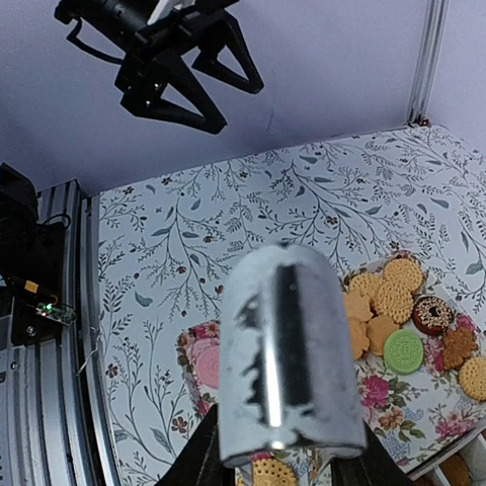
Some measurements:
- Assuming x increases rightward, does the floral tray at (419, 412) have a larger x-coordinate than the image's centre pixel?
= yes
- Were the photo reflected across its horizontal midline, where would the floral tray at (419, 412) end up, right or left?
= right
